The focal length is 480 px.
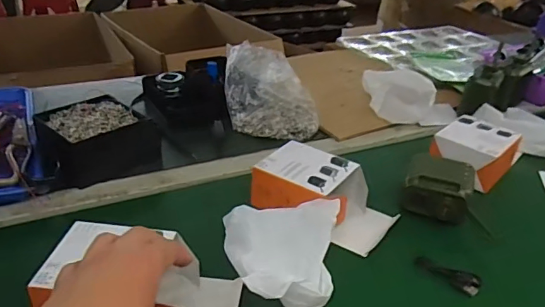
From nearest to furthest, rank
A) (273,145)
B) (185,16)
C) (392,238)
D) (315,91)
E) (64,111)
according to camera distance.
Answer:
(392,238) < (64,111) < (273,145) < (315,91) < (185,16)

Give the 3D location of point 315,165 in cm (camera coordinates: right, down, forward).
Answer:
(5.7, 1.6, 64.1)

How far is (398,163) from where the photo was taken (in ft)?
2.390

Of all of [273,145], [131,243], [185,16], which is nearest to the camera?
[131,243]

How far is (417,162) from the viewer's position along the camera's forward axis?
0.719m

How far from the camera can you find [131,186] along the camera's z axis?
687 mm

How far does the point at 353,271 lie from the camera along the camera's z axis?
57.8 cm

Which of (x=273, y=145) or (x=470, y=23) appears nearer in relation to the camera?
(x=273, y=145)

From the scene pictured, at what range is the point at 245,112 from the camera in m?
0.855

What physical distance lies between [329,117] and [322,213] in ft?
1.347

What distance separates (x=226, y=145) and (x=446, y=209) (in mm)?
375

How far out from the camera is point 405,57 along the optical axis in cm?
116.0

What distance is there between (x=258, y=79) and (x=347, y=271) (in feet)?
1.335

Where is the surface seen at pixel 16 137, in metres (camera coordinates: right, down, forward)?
(-0.380, -0.024, 0.713)

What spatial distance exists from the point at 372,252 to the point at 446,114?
460 mm

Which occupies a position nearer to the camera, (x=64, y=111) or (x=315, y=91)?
(x=64, y=111)

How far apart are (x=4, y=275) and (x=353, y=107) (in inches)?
26.02

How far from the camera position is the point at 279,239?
0.519m

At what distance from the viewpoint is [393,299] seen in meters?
0.572

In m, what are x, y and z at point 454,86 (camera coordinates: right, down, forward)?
(0.388, -0.142, 1.026)

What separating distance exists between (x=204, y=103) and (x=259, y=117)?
0.103m

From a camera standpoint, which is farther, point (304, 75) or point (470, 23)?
point (470, 23)

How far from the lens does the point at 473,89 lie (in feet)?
2.937
